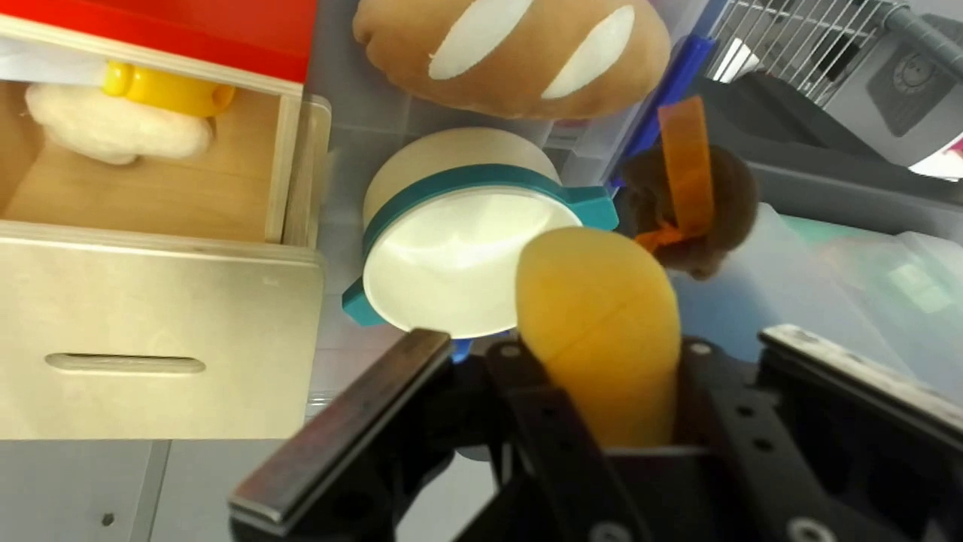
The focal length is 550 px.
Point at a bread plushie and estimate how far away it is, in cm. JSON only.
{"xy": [533, 59], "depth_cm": 21.2}
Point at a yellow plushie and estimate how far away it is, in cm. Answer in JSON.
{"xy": [599, 332], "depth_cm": 12.6}
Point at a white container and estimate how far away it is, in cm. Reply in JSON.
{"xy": [466, 194], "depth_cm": 25.7}
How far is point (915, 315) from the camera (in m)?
0.408
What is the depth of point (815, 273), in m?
0.384
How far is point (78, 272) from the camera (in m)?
0.190
